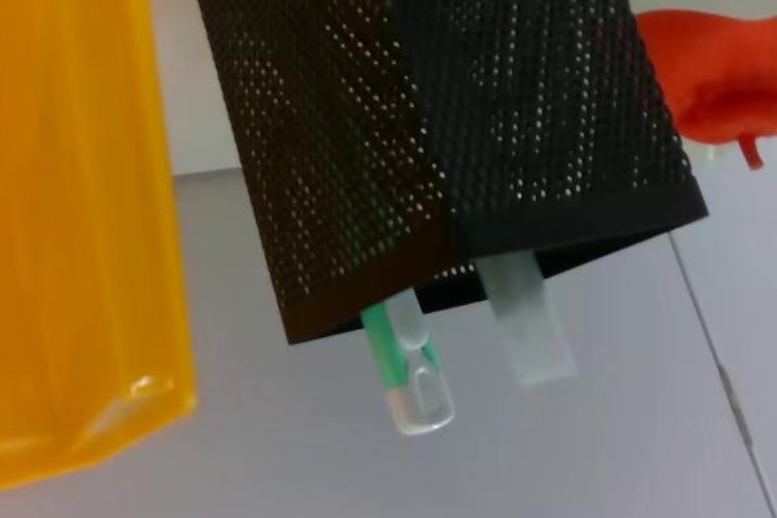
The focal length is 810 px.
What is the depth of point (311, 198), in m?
0.179
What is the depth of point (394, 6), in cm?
15.4
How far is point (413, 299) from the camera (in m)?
0.205
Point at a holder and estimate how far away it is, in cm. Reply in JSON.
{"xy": [457, 106], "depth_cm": 15.3}
